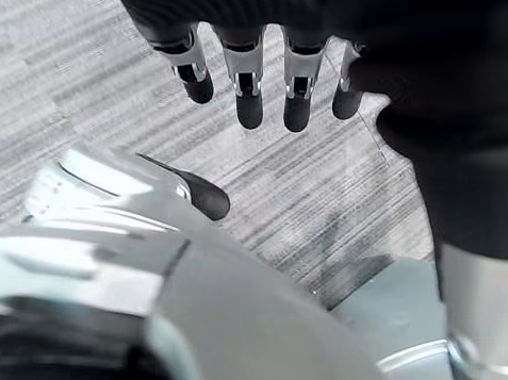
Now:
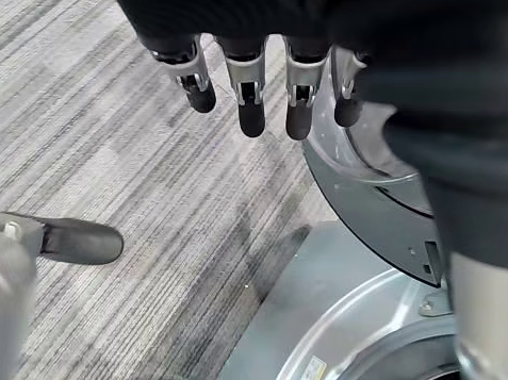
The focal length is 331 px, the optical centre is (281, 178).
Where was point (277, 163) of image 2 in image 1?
[379, 185]
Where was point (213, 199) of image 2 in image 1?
[310, 200]
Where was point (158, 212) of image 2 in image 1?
[260, 196]
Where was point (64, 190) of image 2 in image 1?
[193, 153]
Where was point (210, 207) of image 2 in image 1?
[306, 206]
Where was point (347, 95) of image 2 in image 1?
on the gripper
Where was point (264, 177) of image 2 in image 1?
[363, 195]
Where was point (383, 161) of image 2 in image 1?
out of view
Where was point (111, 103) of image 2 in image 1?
hidden
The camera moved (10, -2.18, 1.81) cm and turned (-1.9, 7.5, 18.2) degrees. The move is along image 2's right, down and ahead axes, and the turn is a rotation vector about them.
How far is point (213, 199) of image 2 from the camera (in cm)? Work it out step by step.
Same point in image 1: (310, 200)
Lens distortion: small
Without the rotation = (310, 200) rotated by (1.9, -7.5, -18.2) degrees = (271, 186)
Disparity in x = 271 − 213 = 58 px
Pixels from centre = 271 − 281 = -10 px
Depth = (focal length × move right − pixels from centre × move ahead) ÷ disparity = (331 × 10 − (-10) × 1.81) ÷ 58 = (3310 − (-18.1)) ÷ 58 = 3328.1 ÷ 58 = 57.4 cm
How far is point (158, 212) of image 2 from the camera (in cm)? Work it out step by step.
Same point in image 1: (260, 196)
Lens distortion: small
Without the rotation = (260, 196) rotated by (1.9, -7.5, -18.2) degrees = (222, 198)
Disparity in x = 222 − 158 = 64 px
Pixels from centre = 222 − 281 = -59 px
Depth = (focal length × move right − pixels from centre × move ahead) ÷ disparity = (331 × 10 − (-59) × 1.81) ÷ 64 = (3310 − (-106.79)) ÷ 64 = 3416.79 ÷ 64 = 53.4 cm
